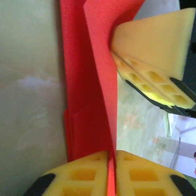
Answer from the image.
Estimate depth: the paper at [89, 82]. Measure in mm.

81

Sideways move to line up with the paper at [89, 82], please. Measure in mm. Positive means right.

-11

